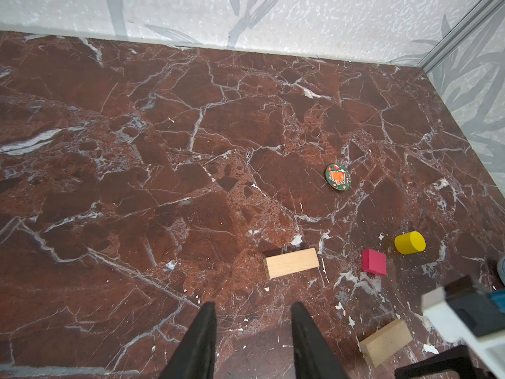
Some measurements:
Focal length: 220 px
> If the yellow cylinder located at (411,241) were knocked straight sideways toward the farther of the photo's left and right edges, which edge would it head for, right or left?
left
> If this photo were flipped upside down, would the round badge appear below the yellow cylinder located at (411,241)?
yes
